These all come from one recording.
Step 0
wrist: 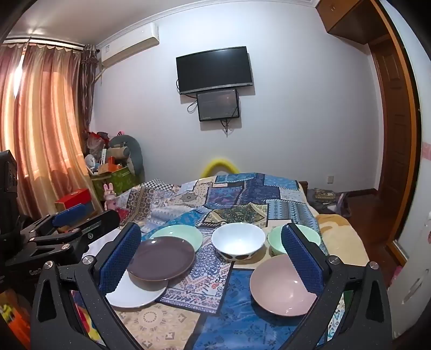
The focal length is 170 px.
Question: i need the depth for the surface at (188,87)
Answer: Around 144.8 centimeters

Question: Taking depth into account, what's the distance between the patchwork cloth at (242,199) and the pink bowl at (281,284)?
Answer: Around 51.2 centimeters

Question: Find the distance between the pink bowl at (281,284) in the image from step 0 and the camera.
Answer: Around 27.2 centimeters

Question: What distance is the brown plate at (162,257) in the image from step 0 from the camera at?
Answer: Around 41.6 centimeters

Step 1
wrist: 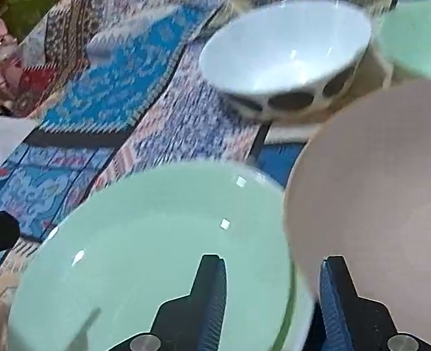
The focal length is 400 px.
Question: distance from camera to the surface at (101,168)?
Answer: Around 38.0 centimeters

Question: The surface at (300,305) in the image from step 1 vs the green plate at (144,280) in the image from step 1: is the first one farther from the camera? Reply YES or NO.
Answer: NO

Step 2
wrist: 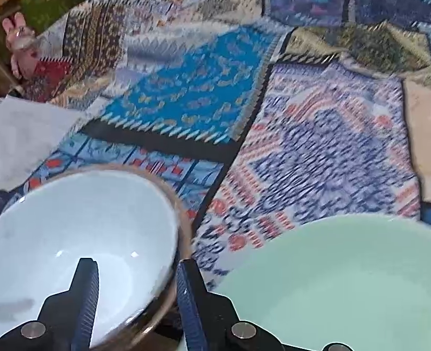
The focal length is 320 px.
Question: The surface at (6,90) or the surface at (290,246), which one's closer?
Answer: The surface at (290,246)

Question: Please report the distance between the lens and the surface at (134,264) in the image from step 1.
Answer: Around 25.0 centimeters

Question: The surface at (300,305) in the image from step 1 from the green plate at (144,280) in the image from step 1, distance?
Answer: Around 10.8 centimeters

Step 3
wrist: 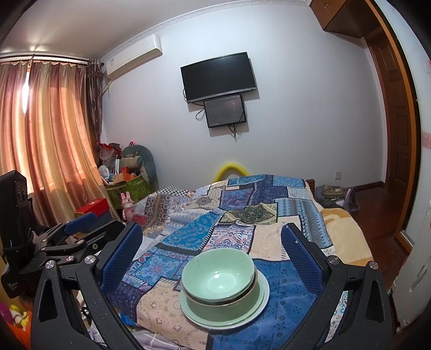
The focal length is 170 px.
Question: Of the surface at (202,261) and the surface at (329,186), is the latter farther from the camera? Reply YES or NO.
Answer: YES

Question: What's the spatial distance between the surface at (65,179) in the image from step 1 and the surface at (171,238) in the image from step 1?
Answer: Around 19.3 centimeters

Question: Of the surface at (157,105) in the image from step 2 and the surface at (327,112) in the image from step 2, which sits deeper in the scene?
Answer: The surface at (157,105) in the image from step 2

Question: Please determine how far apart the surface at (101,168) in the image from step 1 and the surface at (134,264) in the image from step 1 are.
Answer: Around 15.6 centimeters

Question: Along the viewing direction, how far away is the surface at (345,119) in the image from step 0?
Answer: Around 129.4 centimeters

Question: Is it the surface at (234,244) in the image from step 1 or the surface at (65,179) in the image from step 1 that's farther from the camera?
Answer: The surface at (65,179) in the image from step 1

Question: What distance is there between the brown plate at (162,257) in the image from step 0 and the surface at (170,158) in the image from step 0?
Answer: Around 148.3 centimeters

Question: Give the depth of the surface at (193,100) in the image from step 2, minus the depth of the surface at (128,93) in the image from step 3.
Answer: -140.0 centimeters

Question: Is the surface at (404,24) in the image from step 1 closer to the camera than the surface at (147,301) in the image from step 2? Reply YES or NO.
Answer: NO

